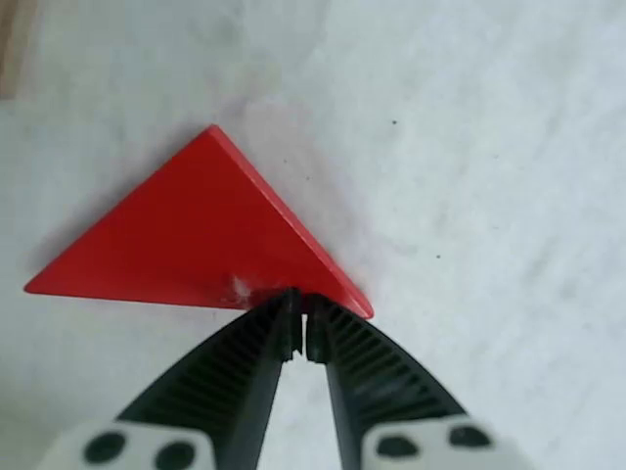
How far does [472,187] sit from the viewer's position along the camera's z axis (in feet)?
0.400

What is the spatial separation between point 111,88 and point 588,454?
0.625 ft

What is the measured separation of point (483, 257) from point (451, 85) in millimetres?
49

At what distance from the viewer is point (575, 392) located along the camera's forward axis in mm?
145

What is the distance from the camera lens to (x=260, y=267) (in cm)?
11.8

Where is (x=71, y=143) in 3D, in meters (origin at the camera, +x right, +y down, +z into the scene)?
(-0.060, -0.022, 0.114)

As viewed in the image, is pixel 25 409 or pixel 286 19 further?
pixel 25 409

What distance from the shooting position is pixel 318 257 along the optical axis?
4.61 inches

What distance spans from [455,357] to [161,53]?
12.0cm

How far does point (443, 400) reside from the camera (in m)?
0.085

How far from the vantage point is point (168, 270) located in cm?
11.7

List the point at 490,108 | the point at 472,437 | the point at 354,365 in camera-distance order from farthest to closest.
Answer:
the point at 490,108, the point at 354,365, the point at 472,437

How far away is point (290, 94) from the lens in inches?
4.43

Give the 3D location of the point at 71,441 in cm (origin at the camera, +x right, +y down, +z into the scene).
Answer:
(-3.8, 3.4, 7.2)

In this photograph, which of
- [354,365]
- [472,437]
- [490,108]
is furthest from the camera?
[490,108]

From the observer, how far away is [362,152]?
0.118 m

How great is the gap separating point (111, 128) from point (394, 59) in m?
0.073

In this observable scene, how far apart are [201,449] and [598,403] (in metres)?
0.138

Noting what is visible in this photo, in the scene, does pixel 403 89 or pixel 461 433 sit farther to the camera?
pixel 403 89

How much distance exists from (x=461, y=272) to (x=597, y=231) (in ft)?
0.131

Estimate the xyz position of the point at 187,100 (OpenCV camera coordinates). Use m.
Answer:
(-0.030, -0.032, 0.112)

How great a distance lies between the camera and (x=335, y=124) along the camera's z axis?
115mm

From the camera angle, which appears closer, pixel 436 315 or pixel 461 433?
pixel 461 433
